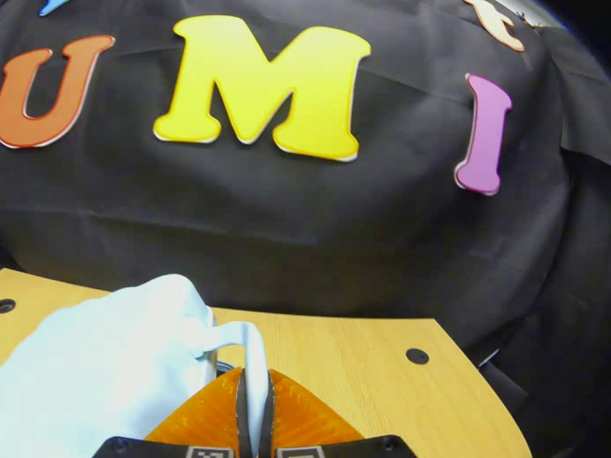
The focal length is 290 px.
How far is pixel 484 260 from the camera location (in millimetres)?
581

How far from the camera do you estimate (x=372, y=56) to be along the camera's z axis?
0.41 m

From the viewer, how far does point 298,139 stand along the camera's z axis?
1.421 ft

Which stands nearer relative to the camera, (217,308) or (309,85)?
(309,85)

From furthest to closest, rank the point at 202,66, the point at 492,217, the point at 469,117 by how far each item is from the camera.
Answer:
the point at 492,217
the point at 469,117
the point at 202,66

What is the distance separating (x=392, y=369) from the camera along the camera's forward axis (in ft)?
1.40

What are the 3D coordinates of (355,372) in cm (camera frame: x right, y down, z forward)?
(9.2, 26.6, 40.5)

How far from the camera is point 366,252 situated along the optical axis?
520 mm

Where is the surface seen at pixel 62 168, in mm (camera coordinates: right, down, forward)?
(-437, -144, 362)

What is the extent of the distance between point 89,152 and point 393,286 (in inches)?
26.03

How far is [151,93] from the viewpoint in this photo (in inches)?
14.33

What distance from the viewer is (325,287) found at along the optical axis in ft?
1.75

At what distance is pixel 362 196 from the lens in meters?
0.48

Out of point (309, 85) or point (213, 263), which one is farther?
point (213, 263)

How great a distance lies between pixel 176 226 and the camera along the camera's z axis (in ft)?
1.44

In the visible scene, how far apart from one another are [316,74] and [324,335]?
0.53m

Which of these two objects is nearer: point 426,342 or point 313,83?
point 313,83

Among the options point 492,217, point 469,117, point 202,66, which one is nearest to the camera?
point 202,66

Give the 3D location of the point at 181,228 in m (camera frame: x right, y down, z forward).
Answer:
(-0.208, -0.003, 0.441)

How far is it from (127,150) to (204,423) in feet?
1.53

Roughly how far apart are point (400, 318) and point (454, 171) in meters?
0.39

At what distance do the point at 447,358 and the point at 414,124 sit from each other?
51.9 centimetres

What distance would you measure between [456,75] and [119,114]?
65.8 cm
